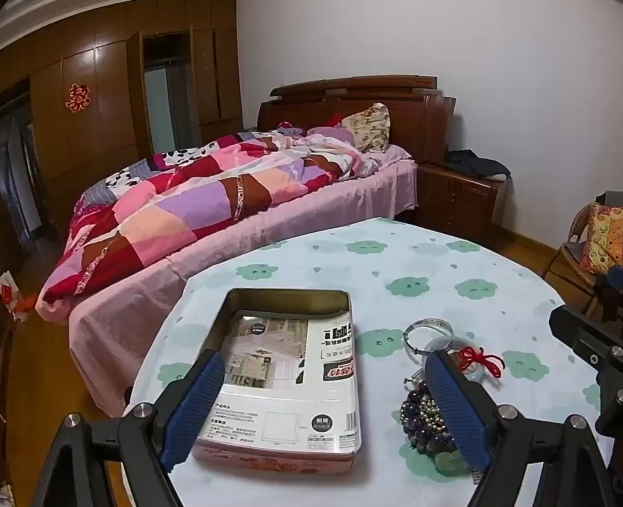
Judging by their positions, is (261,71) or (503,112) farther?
(261,71)

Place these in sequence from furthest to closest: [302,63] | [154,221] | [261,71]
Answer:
[261,71] → [302,63] → [154,221]

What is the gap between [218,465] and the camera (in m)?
0.18

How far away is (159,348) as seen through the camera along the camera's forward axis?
0.31 metres

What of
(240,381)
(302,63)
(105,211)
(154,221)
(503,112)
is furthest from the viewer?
(302,63)

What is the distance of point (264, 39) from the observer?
2.52 meters

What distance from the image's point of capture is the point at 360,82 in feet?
6.12

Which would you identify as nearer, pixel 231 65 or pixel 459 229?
pixel 459 229

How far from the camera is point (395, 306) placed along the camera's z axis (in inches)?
14.04

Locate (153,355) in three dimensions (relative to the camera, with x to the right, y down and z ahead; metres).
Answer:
(-0.209, 0.128, 0.308)

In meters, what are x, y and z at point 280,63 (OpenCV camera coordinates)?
(-0.350, -2.069, 2.526)

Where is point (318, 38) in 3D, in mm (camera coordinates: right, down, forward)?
(41, -2031, 2072)

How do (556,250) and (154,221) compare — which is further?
(556,250)

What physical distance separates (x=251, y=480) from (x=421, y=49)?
2301 mm

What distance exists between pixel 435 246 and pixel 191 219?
756mm

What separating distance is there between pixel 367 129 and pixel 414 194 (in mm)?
531

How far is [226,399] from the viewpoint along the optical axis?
0.24 m

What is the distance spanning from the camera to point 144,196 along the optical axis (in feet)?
3.20

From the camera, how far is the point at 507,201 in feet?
5.08

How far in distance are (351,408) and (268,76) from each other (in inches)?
132.50

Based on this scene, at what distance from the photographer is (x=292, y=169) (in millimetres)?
1267

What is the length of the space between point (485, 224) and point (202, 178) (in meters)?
1.50

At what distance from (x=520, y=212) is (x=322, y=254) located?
69.20 inches
